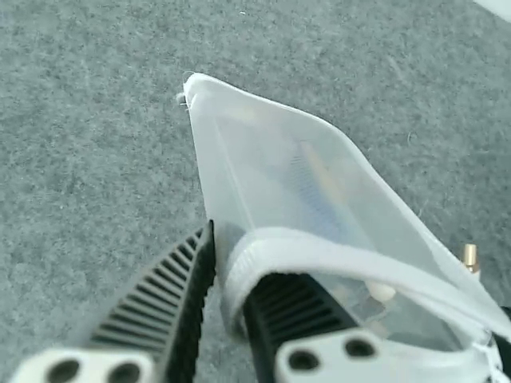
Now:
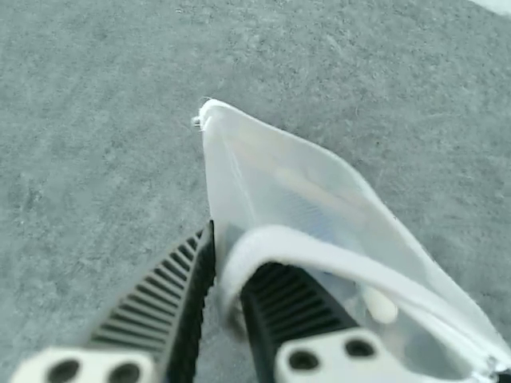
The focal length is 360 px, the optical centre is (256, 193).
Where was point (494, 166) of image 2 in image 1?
out of view
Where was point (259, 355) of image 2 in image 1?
on the gripper
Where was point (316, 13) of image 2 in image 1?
[374, 27]
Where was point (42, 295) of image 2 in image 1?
[72, 279]
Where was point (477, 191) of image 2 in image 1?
out of view
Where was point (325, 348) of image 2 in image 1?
on the gripper
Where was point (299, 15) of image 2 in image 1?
[357, 26]
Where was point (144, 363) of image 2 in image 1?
on the gripper
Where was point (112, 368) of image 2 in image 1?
on the gripper
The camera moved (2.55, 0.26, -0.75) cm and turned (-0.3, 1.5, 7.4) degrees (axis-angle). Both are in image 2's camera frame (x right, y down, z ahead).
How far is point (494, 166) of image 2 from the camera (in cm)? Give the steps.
Match in image 1: out of view, so can't triangulate
Depth ≈ 36.9 cm
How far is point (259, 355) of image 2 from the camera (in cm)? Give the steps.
Match in image 1: it moves with the camera, so can't triangulate
Depth ≈ 8.7 cm
